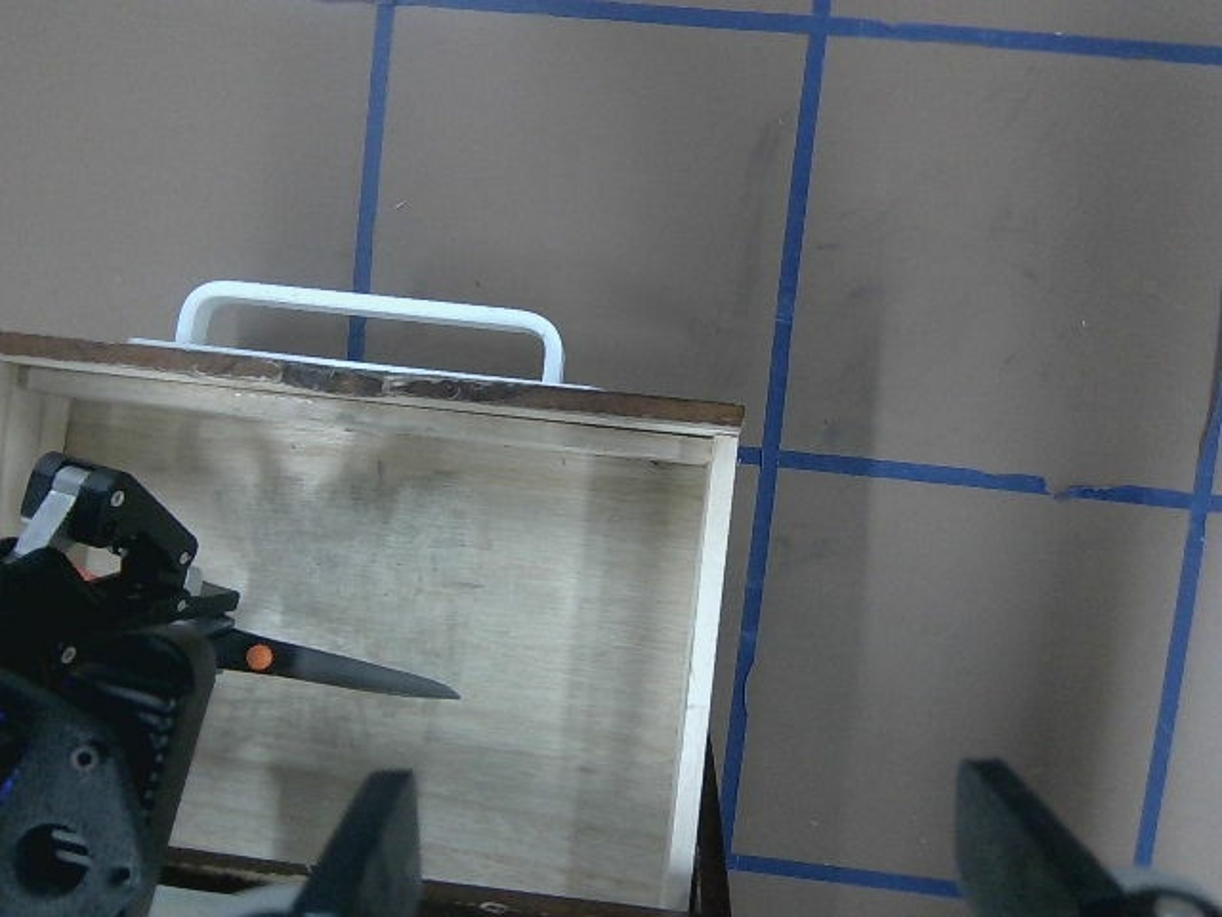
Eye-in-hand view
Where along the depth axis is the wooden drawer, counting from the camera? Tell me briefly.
40.5 cm from the camera.
